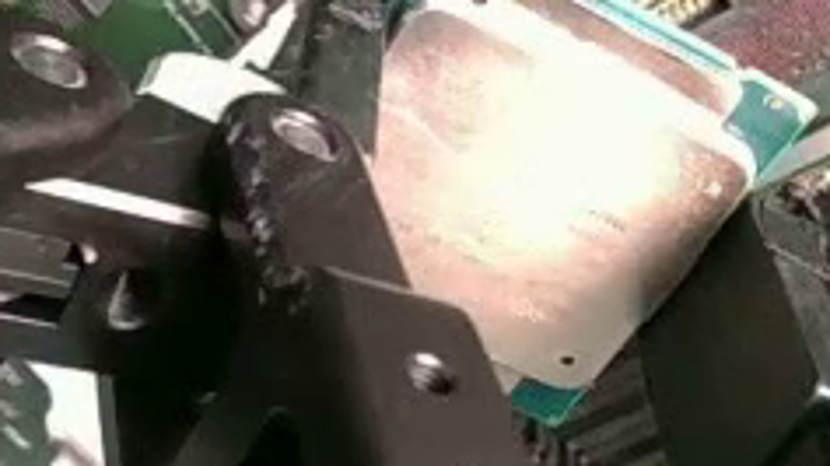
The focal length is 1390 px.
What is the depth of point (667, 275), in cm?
15.3
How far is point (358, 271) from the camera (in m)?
0.100
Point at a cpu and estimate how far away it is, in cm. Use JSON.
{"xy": [583, 148], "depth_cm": 14.4}
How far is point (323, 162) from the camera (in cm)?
11.1
